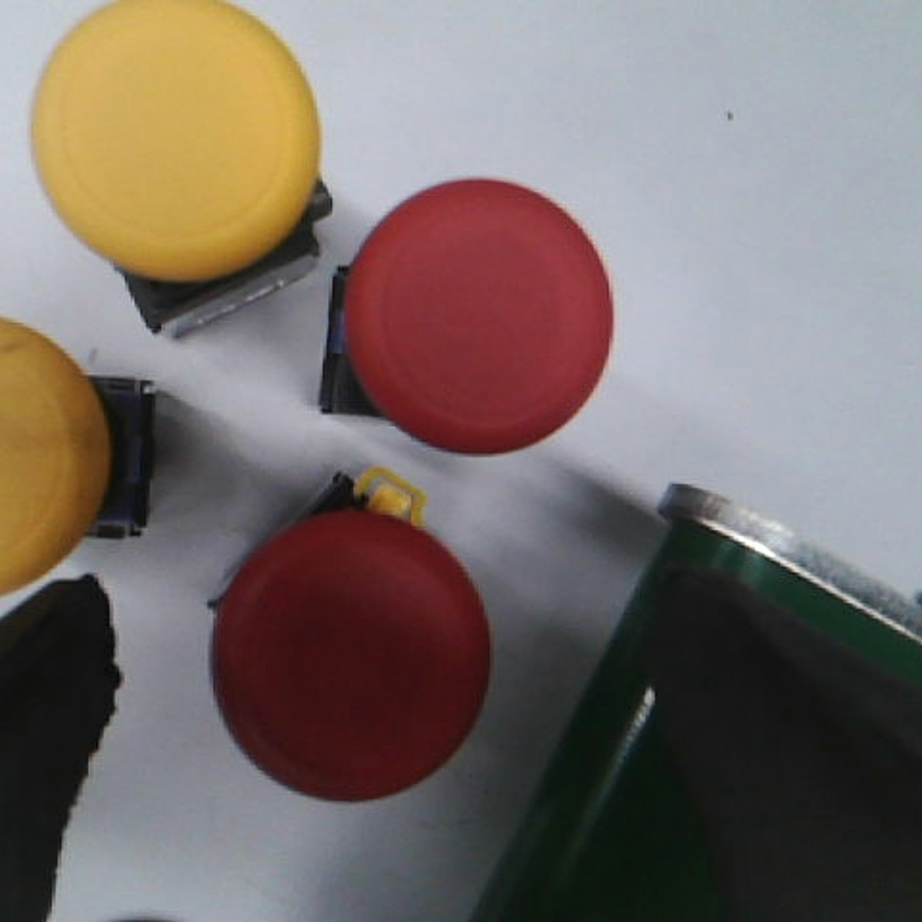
Measured across, the red button at <352, 648> comes to 1.5 inches.
